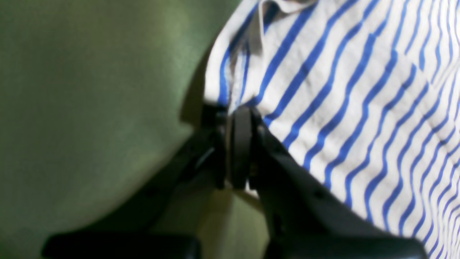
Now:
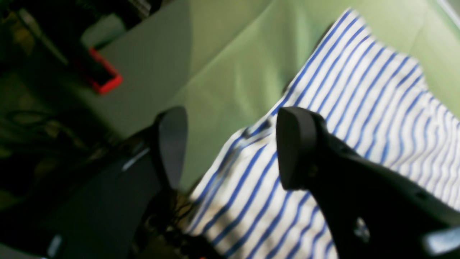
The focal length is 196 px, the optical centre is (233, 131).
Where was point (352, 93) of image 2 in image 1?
[345, 37]
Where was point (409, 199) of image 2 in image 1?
on the gripper
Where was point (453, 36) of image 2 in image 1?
out of view
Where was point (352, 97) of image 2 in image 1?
[345, 45]
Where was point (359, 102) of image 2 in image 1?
[356, 55]
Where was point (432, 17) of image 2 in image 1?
out of view
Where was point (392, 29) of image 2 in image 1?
out of view
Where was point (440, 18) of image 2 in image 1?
out of view
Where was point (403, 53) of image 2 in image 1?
out of view
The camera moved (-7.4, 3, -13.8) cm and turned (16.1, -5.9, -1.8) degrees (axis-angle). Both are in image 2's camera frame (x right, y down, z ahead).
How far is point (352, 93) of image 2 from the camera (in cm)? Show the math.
Same point in image 1: (345, 37)
Lens distortion: small
Without the rotation = (345, 37) rotated by (-16.1, 5.9, 1.8) degrees = (364, 98)
Parallax in x = 364 - 352 = 12 px
Pixels from centre = 364 - 233 = 131 px
Depth = (focal length * move right - pixels from centre * move ahead) / parallax = (196 * (-7.4) - 131 * (-13.8)) / 12 = (-1450.4 - (-1807.8)) / 12 = 357.4 / 12 = 29.8 cm
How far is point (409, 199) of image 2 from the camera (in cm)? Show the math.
Same point in image 1: it moves with the camera, so can't triangulate
Depth by eye: about 5.0 cm
